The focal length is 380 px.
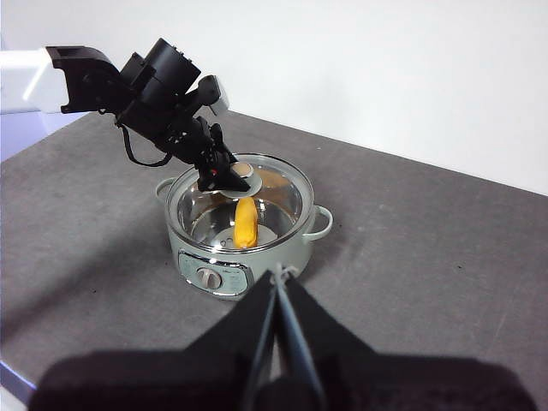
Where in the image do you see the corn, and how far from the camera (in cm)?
(247, 223), 63.8 cm

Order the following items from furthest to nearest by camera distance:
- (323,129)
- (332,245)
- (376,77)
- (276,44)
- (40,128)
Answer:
(40,128) → (323,129) → (276,44) → (376,77) → (332,245)

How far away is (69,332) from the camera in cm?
59.5

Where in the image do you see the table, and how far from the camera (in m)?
(411, 258), 0.707 m

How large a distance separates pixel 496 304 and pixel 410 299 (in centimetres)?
13.8

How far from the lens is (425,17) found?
0.740 meters

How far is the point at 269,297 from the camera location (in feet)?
0.349

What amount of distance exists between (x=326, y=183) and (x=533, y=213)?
16.64 inches

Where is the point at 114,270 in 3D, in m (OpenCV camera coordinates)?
(-0.293, 0.116, 0.682)

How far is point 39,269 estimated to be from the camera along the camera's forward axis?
68.1cm

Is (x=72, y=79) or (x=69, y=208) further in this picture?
(x=69, y=208)

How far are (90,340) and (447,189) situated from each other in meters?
0.741

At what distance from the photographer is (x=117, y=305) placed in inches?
24.86

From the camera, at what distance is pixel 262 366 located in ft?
0.302

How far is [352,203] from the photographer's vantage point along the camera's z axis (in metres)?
0.811

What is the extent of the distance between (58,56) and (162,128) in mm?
132

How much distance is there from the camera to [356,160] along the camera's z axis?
3.021 feet

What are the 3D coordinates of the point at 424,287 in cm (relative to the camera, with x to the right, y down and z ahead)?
(24.5, 14.2, 66.2)

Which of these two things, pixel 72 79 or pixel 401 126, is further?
pixel 401 126
